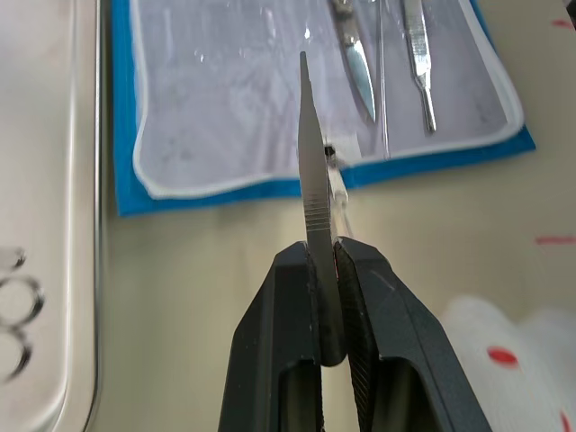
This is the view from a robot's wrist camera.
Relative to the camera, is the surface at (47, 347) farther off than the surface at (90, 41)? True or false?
false
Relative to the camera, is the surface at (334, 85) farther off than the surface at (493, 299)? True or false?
true
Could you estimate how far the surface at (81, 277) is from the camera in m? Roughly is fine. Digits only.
0.14
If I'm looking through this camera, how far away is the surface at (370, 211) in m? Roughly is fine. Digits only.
0.16
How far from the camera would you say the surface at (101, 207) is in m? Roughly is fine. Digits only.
0.15
